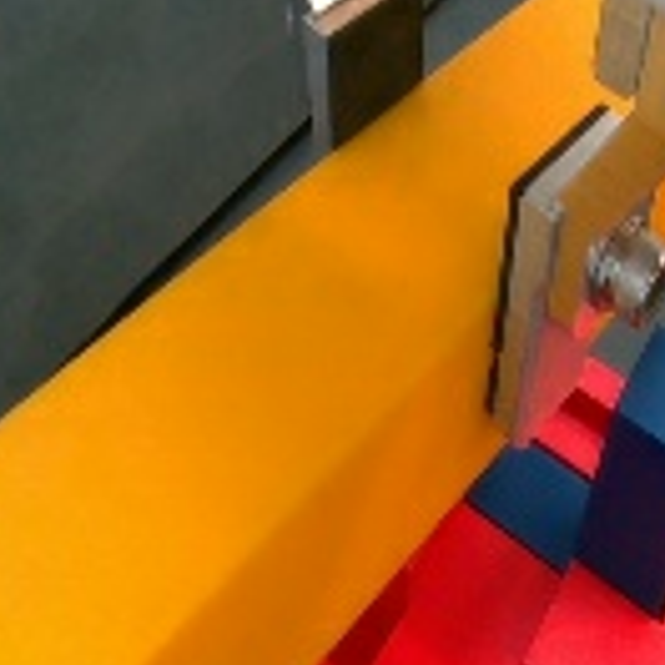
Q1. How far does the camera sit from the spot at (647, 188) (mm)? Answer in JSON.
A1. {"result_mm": 105}

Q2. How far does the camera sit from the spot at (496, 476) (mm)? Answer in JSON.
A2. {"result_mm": 275}

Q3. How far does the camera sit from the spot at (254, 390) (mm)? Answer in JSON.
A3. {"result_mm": 111}

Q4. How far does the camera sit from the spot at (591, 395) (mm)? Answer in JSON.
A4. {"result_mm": 280}

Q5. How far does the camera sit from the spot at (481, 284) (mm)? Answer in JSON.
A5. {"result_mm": 122}

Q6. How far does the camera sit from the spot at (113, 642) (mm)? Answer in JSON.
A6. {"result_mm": 91}

